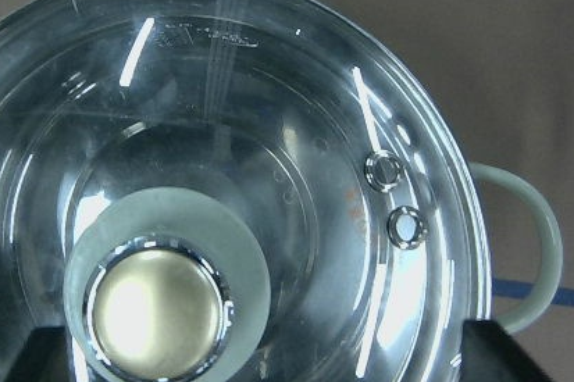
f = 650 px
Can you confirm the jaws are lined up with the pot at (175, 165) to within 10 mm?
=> No.
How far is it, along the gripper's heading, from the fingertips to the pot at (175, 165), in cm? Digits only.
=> 18.2
